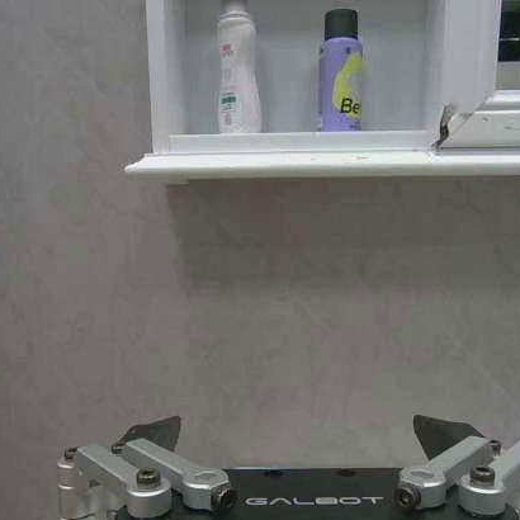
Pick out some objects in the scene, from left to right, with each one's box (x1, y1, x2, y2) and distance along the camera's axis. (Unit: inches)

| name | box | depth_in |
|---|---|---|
| white plastic bottle | [218, 0, 263, 133] | 20.1 |
| purple spray bottle | [318, 9, 364, 132] | 19.6 |

